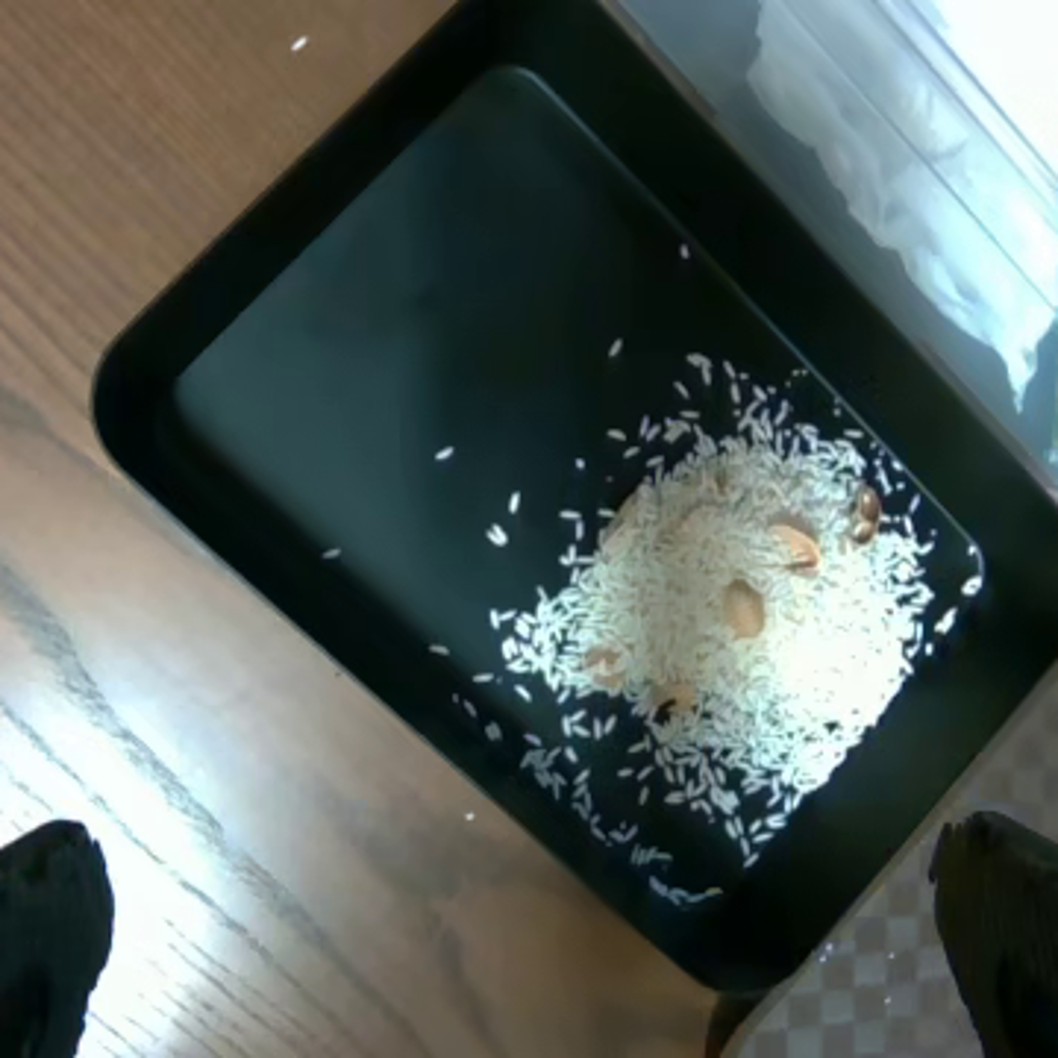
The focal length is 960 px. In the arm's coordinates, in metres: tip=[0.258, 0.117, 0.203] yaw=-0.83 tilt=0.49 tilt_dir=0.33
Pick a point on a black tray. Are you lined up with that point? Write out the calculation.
Black tray: at (395, 321)
Going straight down, the gripper lands at: (373, 629)
Gap right in the image ≈ 0.006 m
Gap up in the image ≈ 0.097 m
Image right, in the arm's axes = (cos(yaw), sin(yaw)) = (cos(-0.83), sin(-0.83)) = (0.675, -0.738)
Image up, in the arm's axes = (-sin(yaw), cos(yaw)) = (0.738, 0.675)
Move = gap right × image right + gap up × image up = 0.006 × (0.675, -0.738) + 0.097 × (0.738, 0.675) = (0.076, 0.061) m
Goal = tip + move = (0.258, 0.117) + (0.076, 0.061) = (0.334, 0.178) m
Length of the move = √(0.076² + 0.061²) = 0.097 m
Lined up (within 0.02 m)? 0.097 ≥ 0.02, so no
